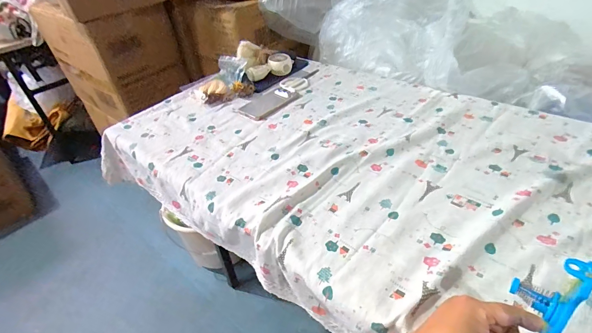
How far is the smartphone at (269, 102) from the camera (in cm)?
84.0
